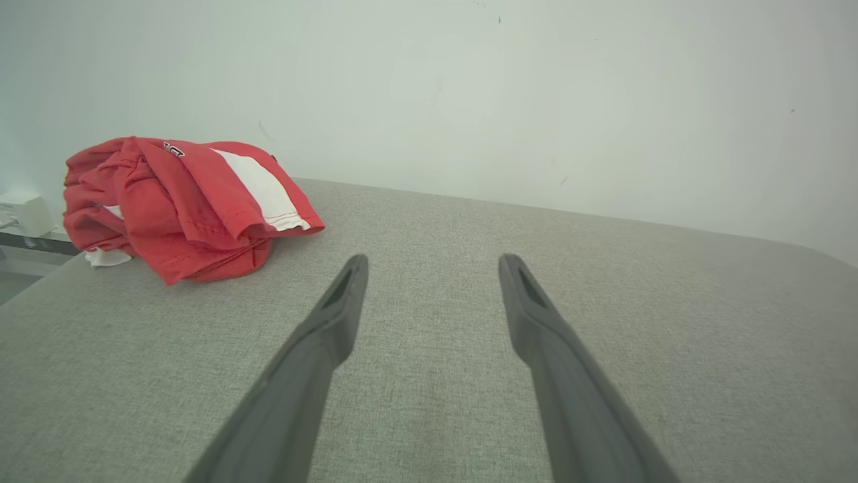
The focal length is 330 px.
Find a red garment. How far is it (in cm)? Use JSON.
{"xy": [186, 203], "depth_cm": 23.6}
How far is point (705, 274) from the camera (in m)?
0.360
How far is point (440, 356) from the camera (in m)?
0.230
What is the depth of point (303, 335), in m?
0.075
